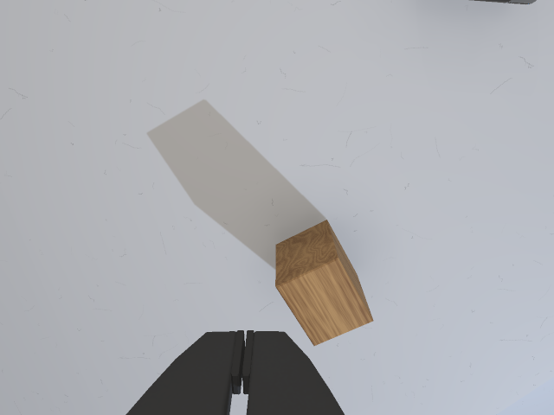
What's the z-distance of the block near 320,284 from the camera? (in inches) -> I'd estimate 7.6 in.
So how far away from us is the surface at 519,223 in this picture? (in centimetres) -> Roughly 23.2 cm from the viewpoint.
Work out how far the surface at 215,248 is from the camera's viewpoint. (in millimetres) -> 238 mm.
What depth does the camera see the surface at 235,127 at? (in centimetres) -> I'd estimate 21.0 cm.
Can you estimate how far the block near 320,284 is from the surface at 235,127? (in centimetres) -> ~9.4 cm
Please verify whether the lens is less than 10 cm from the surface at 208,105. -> nope
